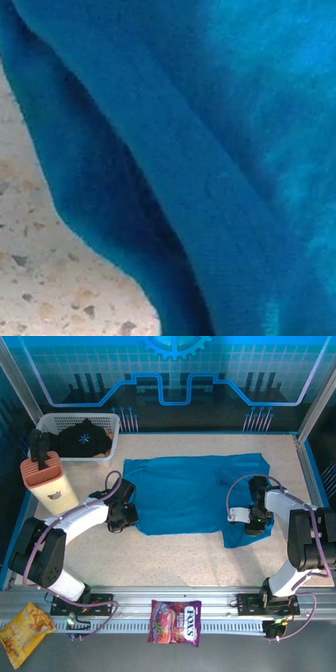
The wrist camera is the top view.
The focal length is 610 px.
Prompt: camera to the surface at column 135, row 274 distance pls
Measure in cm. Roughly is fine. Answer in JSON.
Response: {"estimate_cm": 11}

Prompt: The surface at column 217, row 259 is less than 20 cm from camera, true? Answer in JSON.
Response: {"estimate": true}

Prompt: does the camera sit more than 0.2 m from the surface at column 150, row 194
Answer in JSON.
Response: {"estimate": false}

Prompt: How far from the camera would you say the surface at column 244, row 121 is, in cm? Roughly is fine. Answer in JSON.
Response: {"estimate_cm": 11}

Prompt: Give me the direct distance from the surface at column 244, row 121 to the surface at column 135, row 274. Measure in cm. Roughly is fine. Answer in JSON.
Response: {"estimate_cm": 3}

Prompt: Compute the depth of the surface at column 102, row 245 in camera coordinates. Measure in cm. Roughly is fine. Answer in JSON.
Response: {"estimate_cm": 11}

